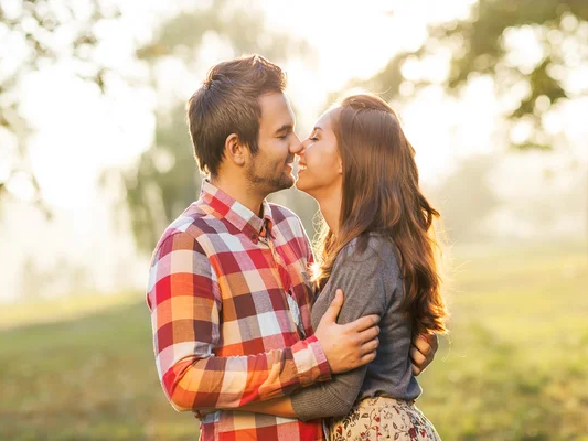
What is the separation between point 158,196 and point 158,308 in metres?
20.8

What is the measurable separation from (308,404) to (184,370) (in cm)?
42

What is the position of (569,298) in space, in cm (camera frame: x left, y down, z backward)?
(-465, 131, -1380)

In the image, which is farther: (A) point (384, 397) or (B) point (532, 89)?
(B) point (532, 89)

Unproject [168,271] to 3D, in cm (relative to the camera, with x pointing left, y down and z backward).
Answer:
(39, 16, -256)

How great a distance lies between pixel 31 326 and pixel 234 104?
2000cm

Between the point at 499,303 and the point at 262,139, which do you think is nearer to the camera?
the point at 262,139

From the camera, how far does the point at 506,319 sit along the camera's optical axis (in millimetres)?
13315

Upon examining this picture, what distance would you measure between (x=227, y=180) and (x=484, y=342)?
955 cm

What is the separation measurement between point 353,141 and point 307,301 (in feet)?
1.95

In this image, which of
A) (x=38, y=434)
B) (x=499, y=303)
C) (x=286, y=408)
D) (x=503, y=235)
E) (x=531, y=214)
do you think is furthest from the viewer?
(x=531, y=214)

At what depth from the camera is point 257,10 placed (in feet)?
76.1

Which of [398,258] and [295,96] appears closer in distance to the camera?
[398,258]

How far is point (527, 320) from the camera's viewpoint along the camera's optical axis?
12752 mm

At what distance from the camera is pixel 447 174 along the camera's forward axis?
197 feet

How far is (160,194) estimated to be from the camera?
22.9 m

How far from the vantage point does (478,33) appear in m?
13.9

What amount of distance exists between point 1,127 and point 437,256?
4.86 metres

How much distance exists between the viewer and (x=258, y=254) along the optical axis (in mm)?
2815

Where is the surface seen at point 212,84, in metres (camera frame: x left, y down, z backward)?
(0.29, -0.48, -2.90)

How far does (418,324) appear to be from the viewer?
2962mm

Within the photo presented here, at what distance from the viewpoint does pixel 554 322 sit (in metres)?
12.1

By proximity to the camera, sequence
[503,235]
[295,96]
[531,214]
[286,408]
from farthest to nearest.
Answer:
[531,214]
[503,235]
[295,96]
[286,408]
